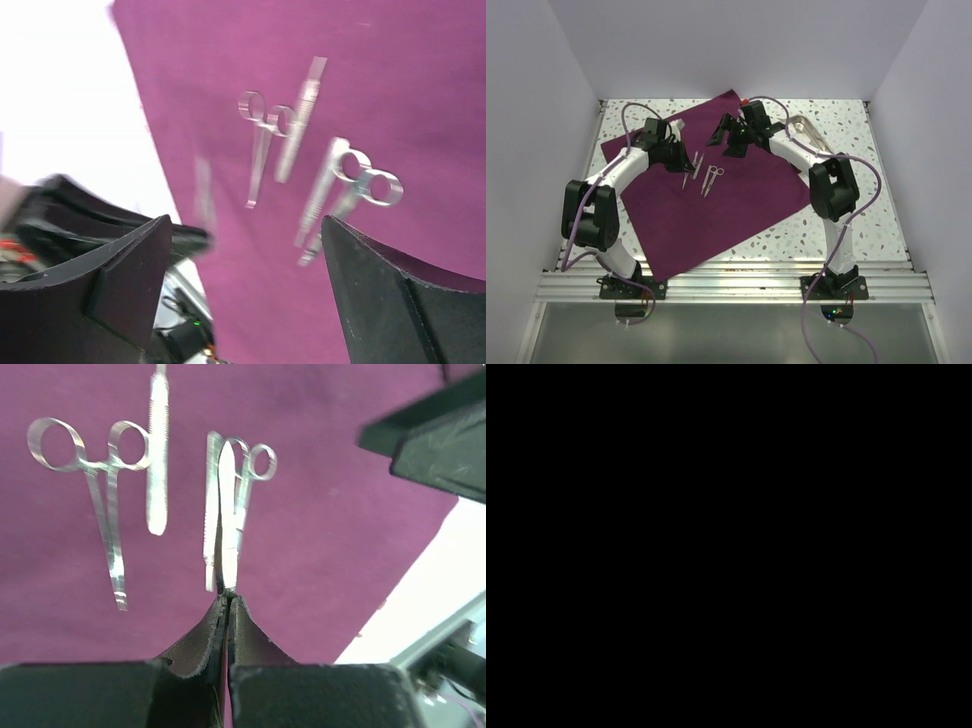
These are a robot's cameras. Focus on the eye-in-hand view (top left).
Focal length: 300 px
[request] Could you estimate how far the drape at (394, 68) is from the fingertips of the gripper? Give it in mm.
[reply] ~135 millimeters
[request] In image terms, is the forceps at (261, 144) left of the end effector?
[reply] nope
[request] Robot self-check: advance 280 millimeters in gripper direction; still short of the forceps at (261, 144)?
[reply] nope
